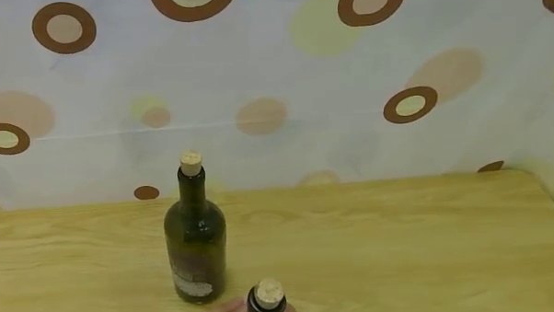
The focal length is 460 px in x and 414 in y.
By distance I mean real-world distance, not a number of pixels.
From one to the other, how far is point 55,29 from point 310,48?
313mm

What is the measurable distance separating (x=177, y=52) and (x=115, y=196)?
334mm

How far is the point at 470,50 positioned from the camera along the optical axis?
2.181ft

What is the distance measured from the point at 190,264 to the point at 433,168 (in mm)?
471

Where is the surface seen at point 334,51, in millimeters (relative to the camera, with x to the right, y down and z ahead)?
(69, -146, 611)

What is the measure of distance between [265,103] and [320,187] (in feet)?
0.771

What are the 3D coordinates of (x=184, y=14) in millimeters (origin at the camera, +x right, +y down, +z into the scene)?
(-103, -180, 510)

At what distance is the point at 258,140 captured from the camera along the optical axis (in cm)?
70.9

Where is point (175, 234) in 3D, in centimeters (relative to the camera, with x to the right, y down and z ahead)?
(-11.8, 10.3, 53.1)

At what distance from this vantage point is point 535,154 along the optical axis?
0.864m

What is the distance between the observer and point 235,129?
68.0 cm

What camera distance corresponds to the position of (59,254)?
667 mm

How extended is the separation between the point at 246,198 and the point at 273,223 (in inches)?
2.72

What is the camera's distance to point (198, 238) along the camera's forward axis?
1.730 feet

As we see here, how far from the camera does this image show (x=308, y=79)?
64.0cm

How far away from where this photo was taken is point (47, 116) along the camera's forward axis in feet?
1.906

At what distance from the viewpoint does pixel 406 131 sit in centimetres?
76.4

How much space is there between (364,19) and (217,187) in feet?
1.251
